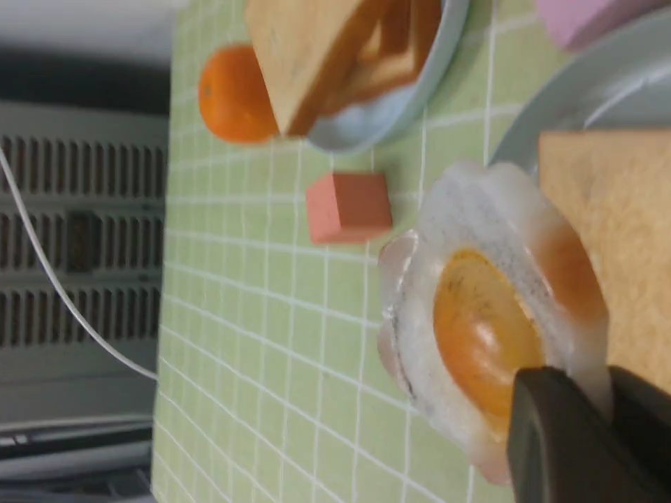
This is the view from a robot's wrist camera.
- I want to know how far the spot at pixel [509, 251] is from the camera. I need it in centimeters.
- 12 cm from the camera.
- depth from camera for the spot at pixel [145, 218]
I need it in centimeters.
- Around 102 cm.
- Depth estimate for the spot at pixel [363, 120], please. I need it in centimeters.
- Looks like 37 cm.
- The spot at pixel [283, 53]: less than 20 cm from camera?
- No
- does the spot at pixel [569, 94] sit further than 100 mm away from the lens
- Yes
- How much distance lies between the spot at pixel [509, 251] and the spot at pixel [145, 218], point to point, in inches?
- Looks like 38 in.
